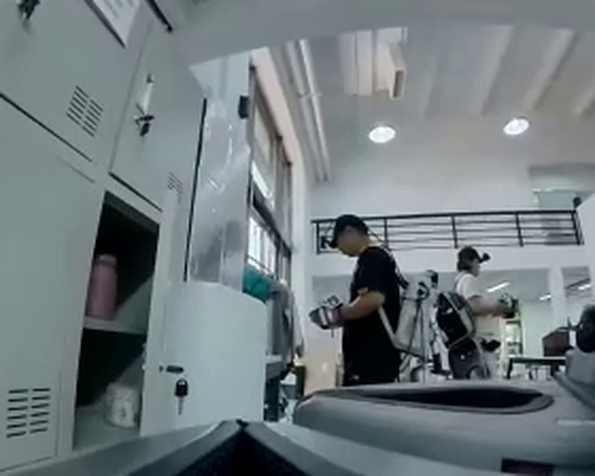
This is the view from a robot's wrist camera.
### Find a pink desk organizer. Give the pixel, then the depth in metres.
This image doesn't seem to have a pink desk organizer in it.

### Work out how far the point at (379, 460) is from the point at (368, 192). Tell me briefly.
roughly 6.52 meters

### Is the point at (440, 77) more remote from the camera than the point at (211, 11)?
yes

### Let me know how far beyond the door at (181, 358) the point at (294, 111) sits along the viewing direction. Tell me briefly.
The point at (294, 111) sits 4.50 meters further back.

